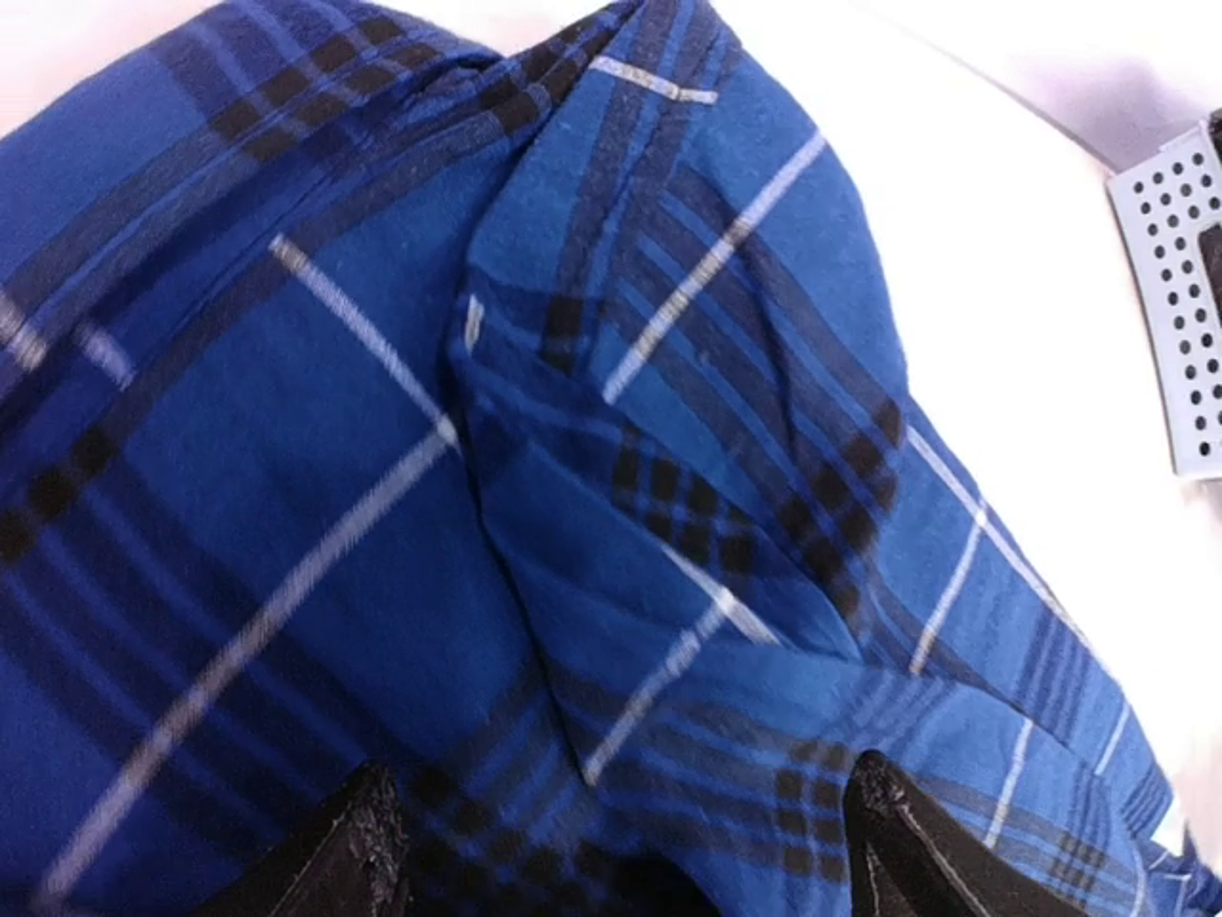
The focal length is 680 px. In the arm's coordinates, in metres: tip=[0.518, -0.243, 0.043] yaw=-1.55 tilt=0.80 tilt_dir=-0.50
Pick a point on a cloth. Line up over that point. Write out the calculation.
Cloth: pixel (464, 434)
Spot straight below the gripper: (539, 751)
Error right in the picture ≈ -0.016 m
Error up in the picture ≈ 0.063 m
Picture right, in the arm's axes = (cos(yaw), sin(yaw)) = (cos(-1.55), sin(-1.55)) = (0.021, -1.000)
Picture up, in the arm's axes = (-sin(yaw), cos(yaw)) = (1.000, 0.021)
Move = error right · picture right + error up · picture up = -0.016 · (0.021, -1.000) + 0.063 · (1.000, 0.021) = (0.063, 0.017) m
New position = tip + move = (0.518, -0.243) + (0.063, 0.017) = (0.581, -0.226) m
Length of the move = √(0.063² + 0.017²) = 0.065 m
Lined up already (within 0.02 m)? 0.065 ≥ 0.02, so no
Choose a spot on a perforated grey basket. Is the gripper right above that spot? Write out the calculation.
Perforated grey basket: pixel (1169, 199)
Spot straight below the gripper: (539, 751)
Error right in the picture ≈ 0.357 m
Error up in the picture ≈ 0.232 m
Picture right, in the arm's axes = (cos(yaw), sin(yaw)) = (cos(-1.55), sin(-1.55)) = (0.021, -1.000)
Picture up, in the arm's axes = (-sin(yaw), cos(yaw)) = (1.000, 0.021)
Move = error right · picture right + error up · picture up = 0.357 · (0.021, -1.000) + 0.232 · (1.000, 0.021) = (0.239, -0.352) m
New position = tip + move = (0.518, -0.243) + (0.239, -0.352) = (0.757, -0.595) m
Length of the move = √(0.239² + (-0.352)²) = 0.425 m
Lined up (within 0.02 m)? 0.425 ≥ 0.02, so no
